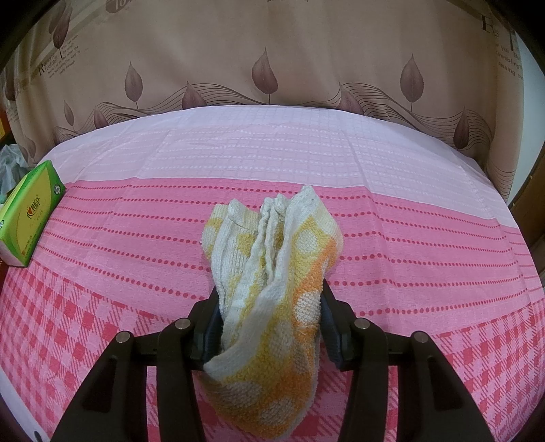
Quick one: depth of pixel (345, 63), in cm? 23.5
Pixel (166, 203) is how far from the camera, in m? 0.168
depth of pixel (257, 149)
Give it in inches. 8.7
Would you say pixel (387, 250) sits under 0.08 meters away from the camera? No
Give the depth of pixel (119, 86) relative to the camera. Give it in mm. 275
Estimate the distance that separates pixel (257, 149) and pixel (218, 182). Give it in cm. 6.7
